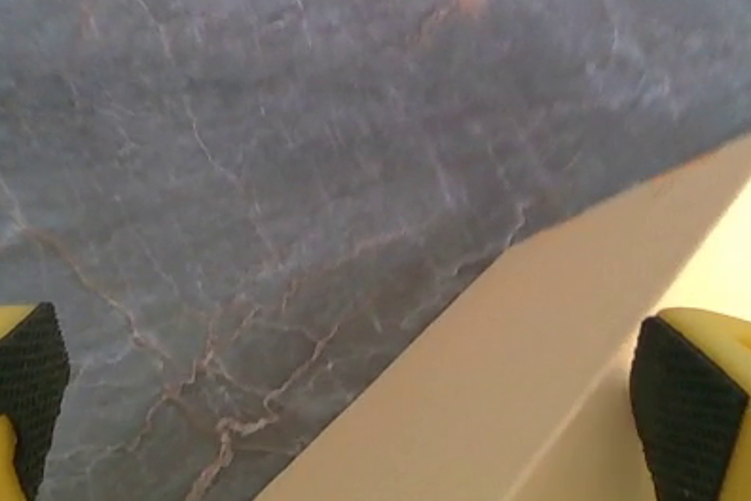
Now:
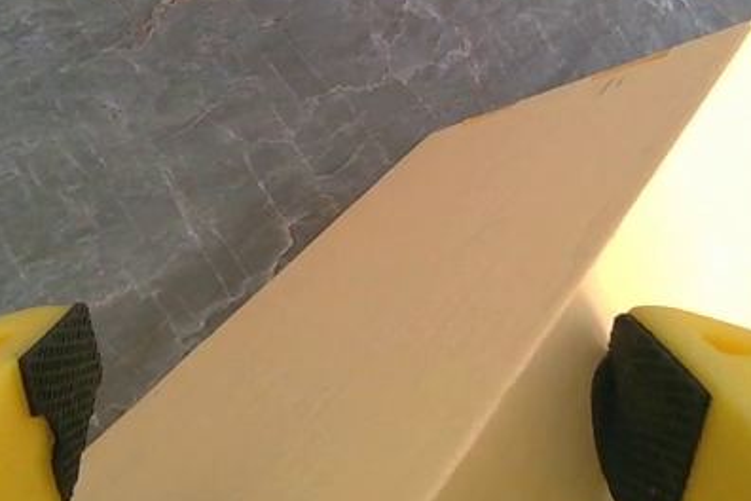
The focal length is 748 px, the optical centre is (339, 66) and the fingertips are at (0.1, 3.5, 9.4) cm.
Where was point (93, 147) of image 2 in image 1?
[380, 120]
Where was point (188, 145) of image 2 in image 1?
[447, 131]
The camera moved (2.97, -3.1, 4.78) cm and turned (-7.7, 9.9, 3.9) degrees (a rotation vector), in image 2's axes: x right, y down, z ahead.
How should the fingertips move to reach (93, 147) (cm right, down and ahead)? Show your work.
Match in image 1: (380, 120)
Lens distortion: small
Without the rotation = (380, 120) rotated by (7.7, -9.9, -3.9) degrees = (250, 21)
Shift in x = 250 − 93 = 157 px
Pixels from centre = 250 − 339 = -89 px
Depth = (focal length × move right − pixels from centre × move ahead) / shift = (748 × 2.97 − (-89) × 4.78) / 157 = (2221.56 − (-425.42)) / 157 = 2646.98 / 157 = 16.9 cm
Right of the camera = (x − centre x) × depth / focal length = (93 − 339) × 16.9 / 748 = -5.6 cm
Down from the camera = (y − centre y) × depth / focal length = (147 − 66) × 16.9 / 748 = 1.8 cm
From the fingertips = (right, down, depth) − fingertips = (-5.6, 1.8, 16.9) − (0.1, 3.5, 9.4) = (-5.7, -1.7, 7.5) cm
Between the fingers? no
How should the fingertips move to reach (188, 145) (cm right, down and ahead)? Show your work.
Match in image 1: (447, 131)
Lens distortion: small
Without the rotation = (447, 131) rotated by (7.7, -9.9, -3.9) degrees = (318, 27)
Shift in x = 318 − 188 = 130 px
Pixels from centre = 318 − 339 = -21 px
Depth = (focal length × move right − pixels from centre × move ahead) / shift = (748 × 2.97 − (-21) × 4.78) / 130 = (2221.56 − (-100.38)) / 130 = 2321.94 / 130 = 17.9 cm
Right of the camera = (x − centre x) × depth / focal length = (188 − 339) × 17.9 / 748 = -3.6 cm
Down from the camera = (y − centre y) × depth / focal length = (145 − 66) × 17.9 / 748 = 1.9 cm
From the fingertips = (right, down, depth) − fingertips = (-3.6, 1.9, 17.9) − (0.1, 3.5, 9.4) = (-3.7, -1.6, 8.5) cm
Between the fingers? no
